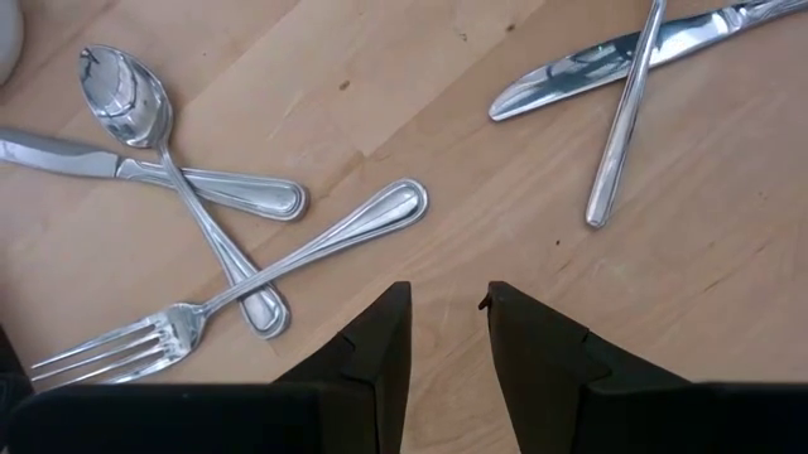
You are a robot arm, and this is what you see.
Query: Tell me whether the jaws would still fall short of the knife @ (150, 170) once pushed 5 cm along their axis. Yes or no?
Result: Yes
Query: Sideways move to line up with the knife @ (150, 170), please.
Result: 15 cm left
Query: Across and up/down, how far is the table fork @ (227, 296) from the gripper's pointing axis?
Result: 10 cm left, then 4 cm down
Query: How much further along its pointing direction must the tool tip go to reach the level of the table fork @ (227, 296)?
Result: 8 cm
